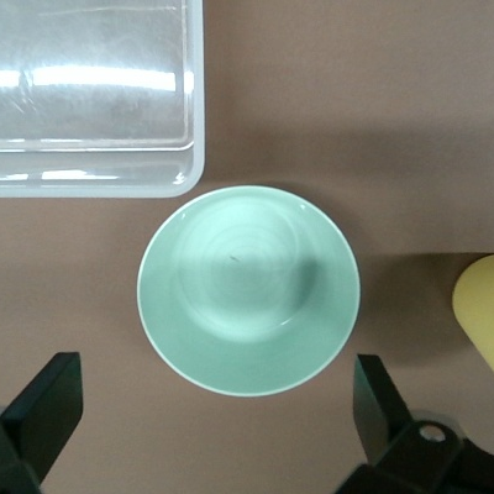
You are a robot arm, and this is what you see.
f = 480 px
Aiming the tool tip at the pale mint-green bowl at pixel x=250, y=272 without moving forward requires 1.2 centimetres to the right and 0.7 centimetres up.
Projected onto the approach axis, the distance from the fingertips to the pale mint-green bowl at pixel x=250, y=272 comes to 13.5 centimetres.
